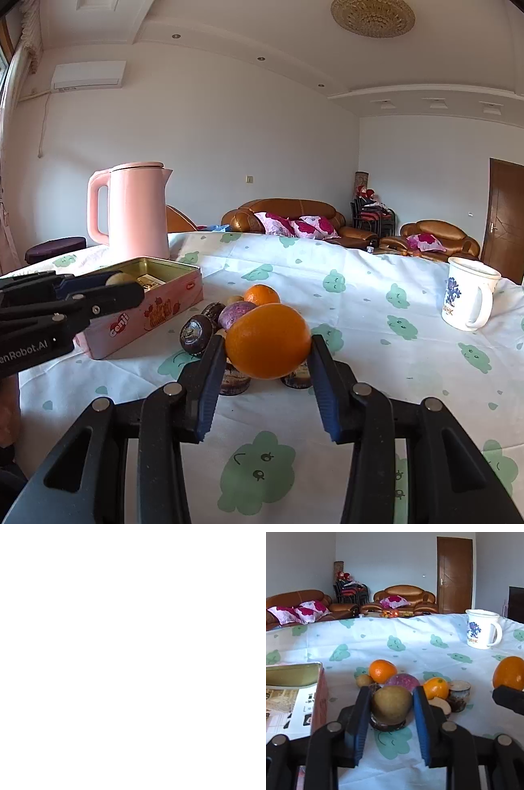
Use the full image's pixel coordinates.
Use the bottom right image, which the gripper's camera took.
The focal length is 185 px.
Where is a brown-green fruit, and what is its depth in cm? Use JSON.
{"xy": [392, 704], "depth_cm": 10.5}
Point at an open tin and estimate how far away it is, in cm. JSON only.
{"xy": [282, 677], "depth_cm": 27.0}
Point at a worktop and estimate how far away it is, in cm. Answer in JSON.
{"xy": [427, 646], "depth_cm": 48.3}
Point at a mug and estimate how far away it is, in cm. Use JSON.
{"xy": [483, 628], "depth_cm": 44.2}
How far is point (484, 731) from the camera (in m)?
0.19
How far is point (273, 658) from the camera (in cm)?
38.1
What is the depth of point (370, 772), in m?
0.15
